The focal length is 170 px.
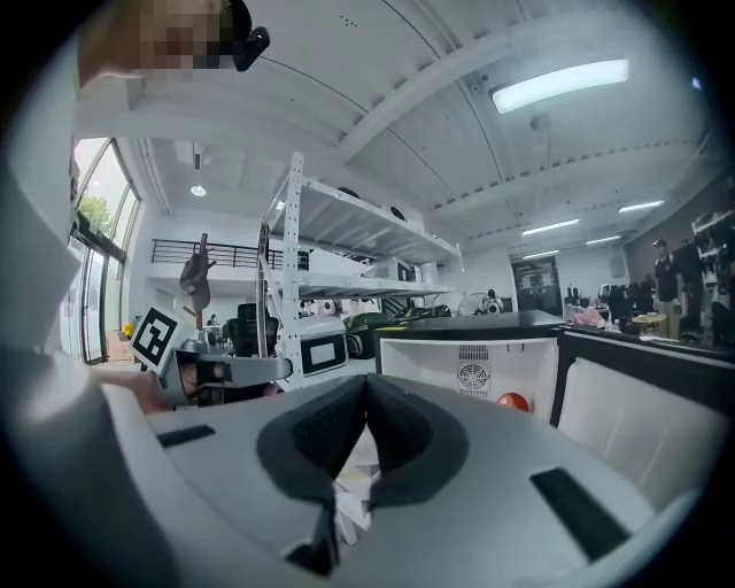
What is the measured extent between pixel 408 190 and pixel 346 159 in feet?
3.743

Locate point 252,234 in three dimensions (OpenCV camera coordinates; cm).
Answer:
(-398.1, -193.0, 511.0)

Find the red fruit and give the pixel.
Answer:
(512, 403)

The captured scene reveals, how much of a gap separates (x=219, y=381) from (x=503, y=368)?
1.988ft

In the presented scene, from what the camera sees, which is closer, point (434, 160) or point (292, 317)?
point (292, 317)

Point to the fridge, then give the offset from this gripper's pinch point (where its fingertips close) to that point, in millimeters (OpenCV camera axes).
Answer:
(471, 361), offset (318, 159, 351)

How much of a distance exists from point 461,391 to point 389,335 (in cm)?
32.0

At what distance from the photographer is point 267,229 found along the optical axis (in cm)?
101.8

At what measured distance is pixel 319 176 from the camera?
1467 mm

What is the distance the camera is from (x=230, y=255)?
4680 millimetres

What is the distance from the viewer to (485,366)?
427 millimetres

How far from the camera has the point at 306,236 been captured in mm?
1177

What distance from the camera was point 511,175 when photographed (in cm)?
169.3

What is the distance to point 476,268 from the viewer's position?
4528 millimetres

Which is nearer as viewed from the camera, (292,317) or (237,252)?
(292,317)

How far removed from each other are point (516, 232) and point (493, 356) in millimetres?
4627

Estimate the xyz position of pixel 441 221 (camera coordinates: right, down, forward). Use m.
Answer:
(1.362, -1.313, 2.963)

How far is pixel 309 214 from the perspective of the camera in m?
0.886

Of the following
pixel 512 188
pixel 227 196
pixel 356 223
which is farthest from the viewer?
pixel 227 196
